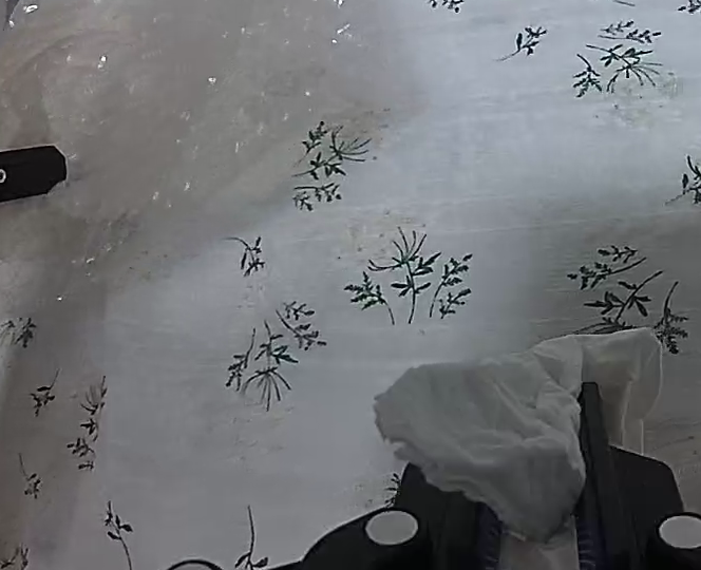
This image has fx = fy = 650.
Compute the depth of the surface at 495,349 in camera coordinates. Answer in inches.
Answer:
8.2 inches
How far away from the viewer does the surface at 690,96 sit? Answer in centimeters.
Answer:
21.6 centimeters
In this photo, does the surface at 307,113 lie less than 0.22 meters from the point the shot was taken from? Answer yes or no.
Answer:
no
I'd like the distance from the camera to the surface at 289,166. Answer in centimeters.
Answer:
28.3 centimeters
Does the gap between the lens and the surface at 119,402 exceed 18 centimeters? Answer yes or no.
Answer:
yes
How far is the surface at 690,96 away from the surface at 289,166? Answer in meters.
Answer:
0.171 meters
